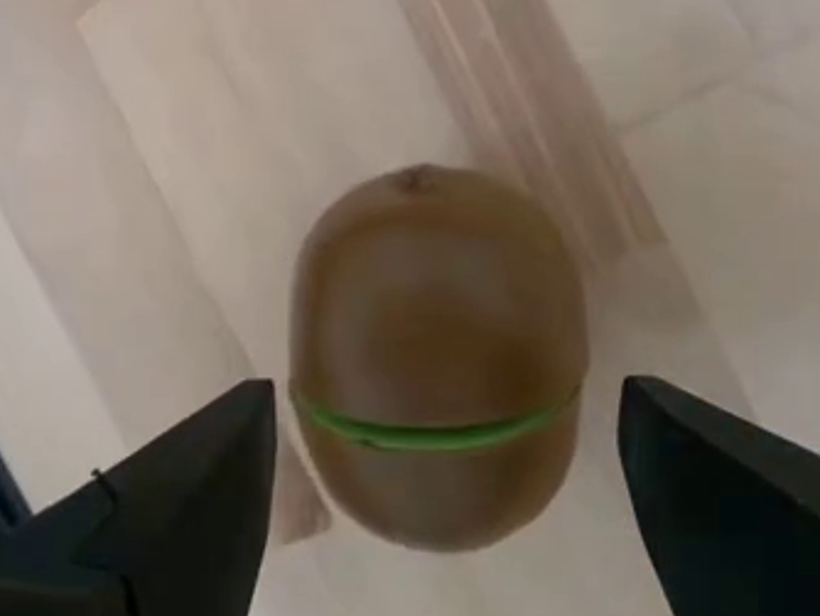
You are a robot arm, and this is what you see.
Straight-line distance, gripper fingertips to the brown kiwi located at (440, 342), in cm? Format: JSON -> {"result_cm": 1}
